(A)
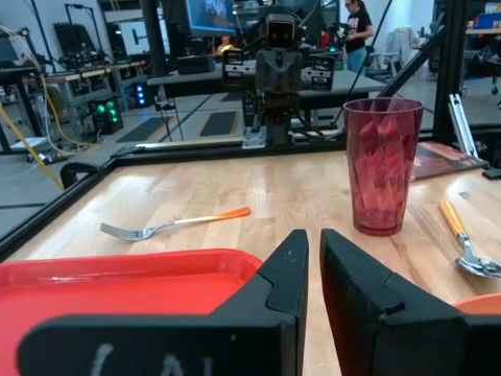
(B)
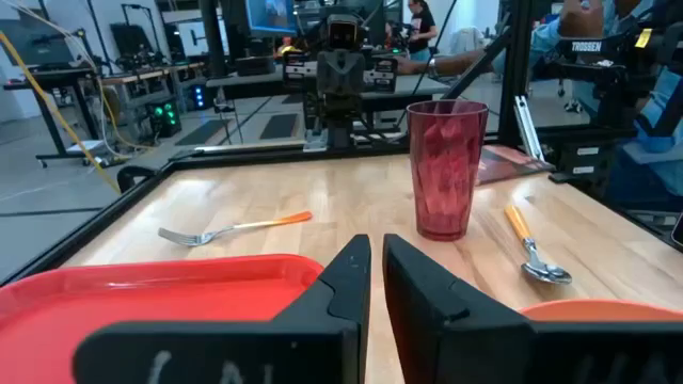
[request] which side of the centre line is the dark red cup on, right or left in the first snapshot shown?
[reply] Right.
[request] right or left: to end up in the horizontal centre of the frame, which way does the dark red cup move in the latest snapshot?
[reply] Left.
